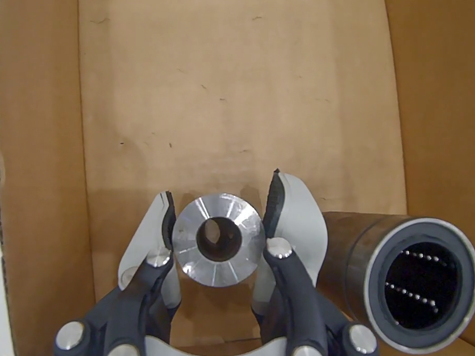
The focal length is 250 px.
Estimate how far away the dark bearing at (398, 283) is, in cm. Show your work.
Real size ≈ 4.9 cm
Endpoints: (394, 347), (404, 215)
Size in the image = sqrt((404 - 394)^2 + (347 - 215)^2) = 132 px
Depth = focal length * real size / size in the image = 250 * 4.9 / 132 = 9.3 cm
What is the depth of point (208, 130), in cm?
15.1
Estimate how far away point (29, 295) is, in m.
0.088
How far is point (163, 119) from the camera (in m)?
0.149
